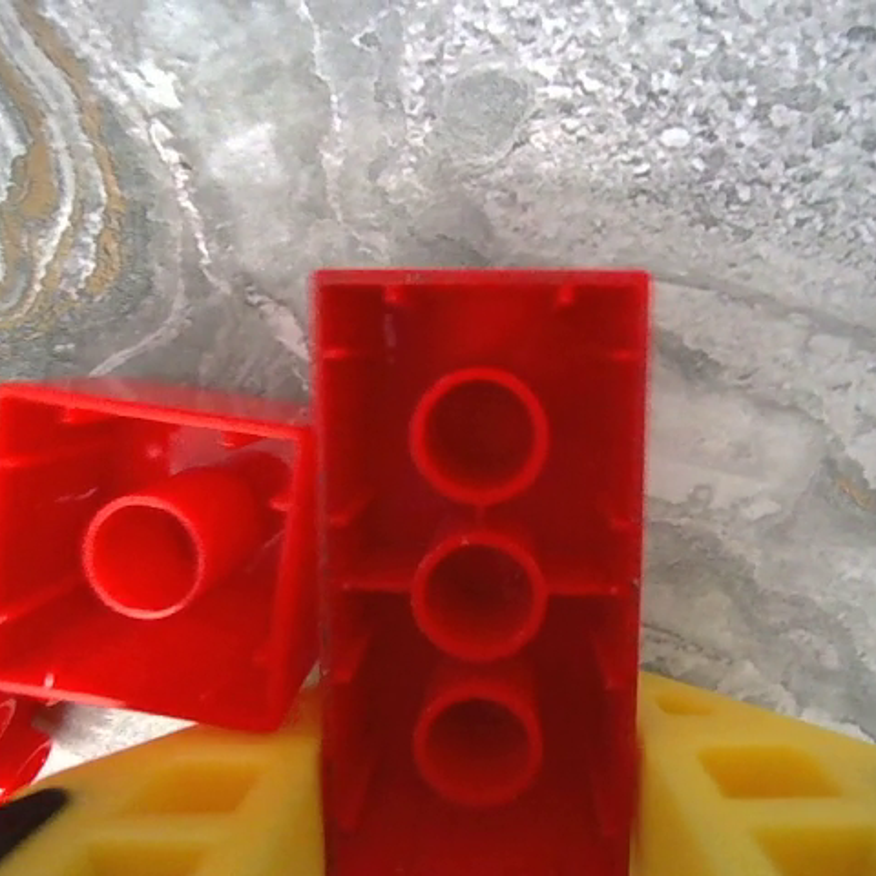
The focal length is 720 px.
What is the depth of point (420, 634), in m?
0.08
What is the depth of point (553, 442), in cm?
8.1
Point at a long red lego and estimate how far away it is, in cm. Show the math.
Position in the image: (511, 712)
Opposite edges: (323, 573), (639, 573)
Span in pixels = 639 − 323 = 316 px
True span ≈ 3.1 cm
Depth = focal length × true span ÷ span in pixels = 720 × 3.1 ÷ 316 = 7.1 cm
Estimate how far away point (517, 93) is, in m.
0.09
